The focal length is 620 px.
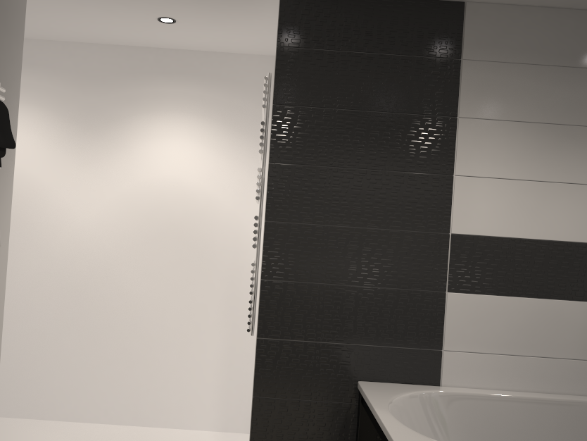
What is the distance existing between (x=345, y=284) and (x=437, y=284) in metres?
0.44

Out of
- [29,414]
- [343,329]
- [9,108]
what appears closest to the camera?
[9,108]

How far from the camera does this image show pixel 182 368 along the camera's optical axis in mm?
4136

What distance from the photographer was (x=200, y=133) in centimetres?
416

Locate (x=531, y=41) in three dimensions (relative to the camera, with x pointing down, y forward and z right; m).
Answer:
(-0.86, 3.05, 1.14)

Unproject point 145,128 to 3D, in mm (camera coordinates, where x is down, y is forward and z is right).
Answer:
(-616, 4143, -993)

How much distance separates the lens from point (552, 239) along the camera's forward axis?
3.05 metres

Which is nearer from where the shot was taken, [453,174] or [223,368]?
[453,174]

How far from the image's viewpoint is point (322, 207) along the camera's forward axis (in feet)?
9.83

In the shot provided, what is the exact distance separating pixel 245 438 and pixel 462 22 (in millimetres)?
2817

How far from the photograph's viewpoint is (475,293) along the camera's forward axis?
3.03 meters

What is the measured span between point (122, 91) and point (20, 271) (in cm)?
138

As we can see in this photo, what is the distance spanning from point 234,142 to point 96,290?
135cm

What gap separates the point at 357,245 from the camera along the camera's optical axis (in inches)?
118

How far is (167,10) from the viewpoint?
340cm

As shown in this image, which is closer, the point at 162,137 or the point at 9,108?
the point at 9,108

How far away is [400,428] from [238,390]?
2.04m

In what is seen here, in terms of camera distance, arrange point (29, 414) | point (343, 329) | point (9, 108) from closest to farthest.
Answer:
point (9, 108), point (343, 329), point (29, 414)

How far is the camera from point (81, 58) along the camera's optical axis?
4.13m

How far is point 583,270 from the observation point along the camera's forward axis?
3053 millimetres

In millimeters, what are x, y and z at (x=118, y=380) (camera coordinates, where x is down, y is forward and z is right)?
(1063, 4118, -1167)

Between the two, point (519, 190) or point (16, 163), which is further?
point (16, 163)

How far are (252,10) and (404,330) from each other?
1.84 m
